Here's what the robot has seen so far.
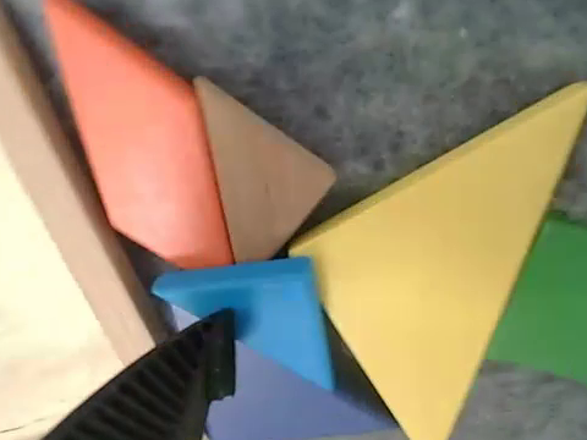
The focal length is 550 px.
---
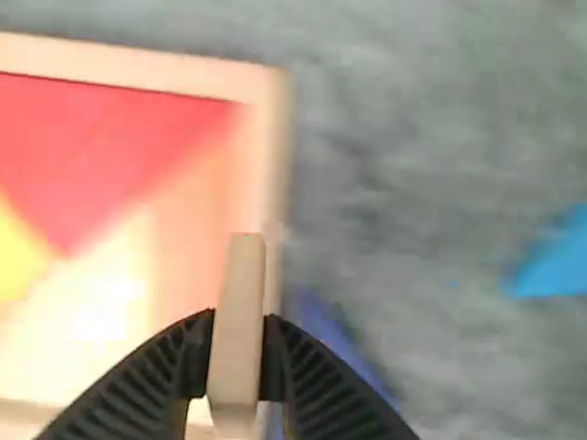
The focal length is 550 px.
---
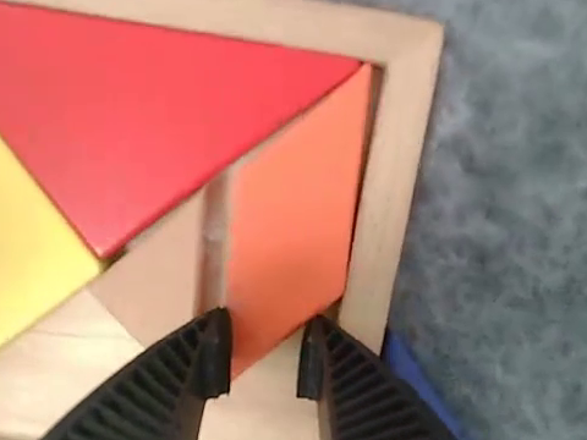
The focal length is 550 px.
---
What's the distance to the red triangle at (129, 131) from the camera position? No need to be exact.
5 inches
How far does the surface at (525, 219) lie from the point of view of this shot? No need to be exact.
5 inches
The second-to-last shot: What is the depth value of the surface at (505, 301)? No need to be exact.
6 inches
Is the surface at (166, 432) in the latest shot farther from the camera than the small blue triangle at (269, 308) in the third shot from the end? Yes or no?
no
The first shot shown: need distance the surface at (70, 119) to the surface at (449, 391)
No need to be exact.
4 inches
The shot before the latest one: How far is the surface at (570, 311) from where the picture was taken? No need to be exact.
6 inches
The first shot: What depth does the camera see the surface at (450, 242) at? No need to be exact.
5 inches
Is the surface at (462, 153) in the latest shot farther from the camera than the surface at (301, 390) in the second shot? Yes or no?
yes
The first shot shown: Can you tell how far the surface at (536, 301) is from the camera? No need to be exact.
5 inches
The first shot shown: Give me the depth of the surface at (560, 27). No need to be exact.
5 inches
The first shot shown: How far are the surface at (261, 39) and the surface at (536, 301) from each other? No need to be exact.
3 inches
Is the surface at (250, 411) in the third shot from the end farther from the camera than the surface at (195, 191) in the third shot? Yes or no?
yes
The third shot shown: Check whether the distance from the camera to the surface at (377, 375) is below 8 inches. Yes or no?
yes
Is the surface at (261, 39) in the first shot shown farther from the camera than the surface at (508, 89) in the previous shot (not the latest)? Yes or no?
no
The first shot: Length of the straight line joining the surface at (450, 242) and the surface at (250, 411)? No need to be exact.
3 inches
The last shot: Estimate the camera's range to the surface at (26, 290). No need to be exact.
5 inches
